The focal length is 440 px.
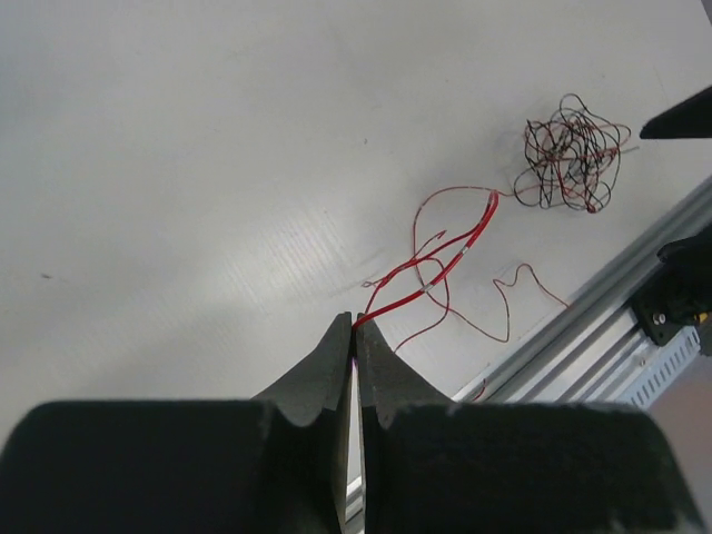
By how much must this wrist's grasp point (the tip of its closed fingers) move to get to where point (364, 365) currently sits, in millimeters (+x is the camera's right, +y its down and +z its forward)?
(6, 2, -53)

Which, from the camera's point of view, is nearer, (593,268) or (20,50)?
(20,50)

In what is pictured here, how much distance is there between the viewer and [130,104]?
334 mm

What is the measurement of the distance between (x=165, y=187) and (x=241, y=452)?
347mm

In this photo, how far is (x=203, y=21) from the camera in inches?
13.88

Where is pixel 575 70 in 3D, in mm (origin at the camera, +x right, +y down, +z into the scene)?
(262, -236, 472)

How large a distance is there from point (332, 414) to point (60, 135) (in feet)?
1.147

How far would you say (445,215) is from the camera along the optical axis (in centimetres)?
41.4

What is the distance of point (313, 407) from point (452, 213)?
14.60 inches

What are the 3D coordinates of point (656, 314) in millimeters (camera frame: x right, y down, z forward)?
(359, 40, 480)

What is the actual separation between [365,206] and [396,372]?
30.9 centimetres

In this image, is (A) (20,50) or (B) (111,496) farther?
(A) (20,50)

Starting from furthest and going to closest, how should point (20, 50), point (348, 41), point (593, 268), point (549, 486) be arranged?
point (593, 268) → point (348, 41) → point (20, 50) → point (549, 486)

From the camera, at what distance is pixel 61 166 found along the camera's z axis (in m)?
0.319

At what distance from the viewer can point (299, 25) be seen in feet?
1.238

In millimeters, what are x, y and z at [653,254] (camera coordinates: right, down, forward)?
(370, -31, 500)

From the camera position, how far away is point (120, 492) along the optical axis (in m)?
0.029

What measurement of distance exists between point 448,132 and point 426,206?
0.079m

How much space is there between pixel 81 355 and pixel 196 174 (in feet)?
0.530

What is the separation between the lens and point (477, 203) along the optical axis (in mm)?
425

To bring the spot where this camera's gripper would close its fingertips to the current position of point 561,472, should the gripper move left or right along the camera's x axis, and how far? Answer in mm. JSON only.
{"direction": "right", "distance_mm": 16}

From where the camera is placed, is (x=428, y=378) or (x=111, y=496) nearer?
(x=111, y=496)

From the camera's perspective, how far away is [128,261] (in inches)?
12.97

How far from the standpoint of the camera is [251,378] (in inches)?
13.97

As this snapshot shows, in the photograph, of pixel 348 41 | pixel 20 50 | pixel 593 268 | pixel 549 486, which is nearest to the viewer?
pixel 549 486

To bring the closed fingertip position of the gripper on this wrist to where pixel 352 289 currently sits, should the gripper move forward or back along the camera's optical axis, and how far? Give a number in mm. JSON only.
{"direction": "forward", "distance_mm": 233}

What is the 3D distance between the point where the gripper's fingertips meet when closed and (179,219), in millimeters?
240
